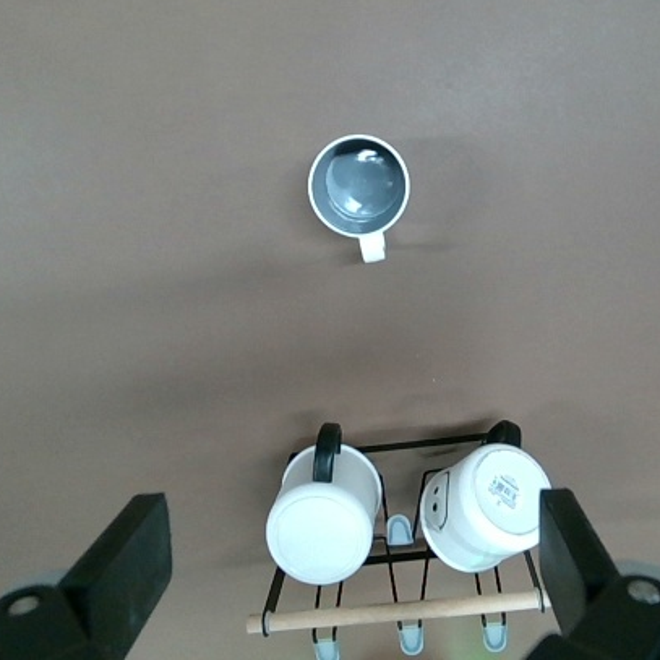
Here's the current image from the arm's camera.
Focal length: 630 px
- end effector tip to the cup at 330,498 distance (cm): 35.3
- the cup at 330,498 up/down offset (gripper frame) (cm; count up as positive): -15.5
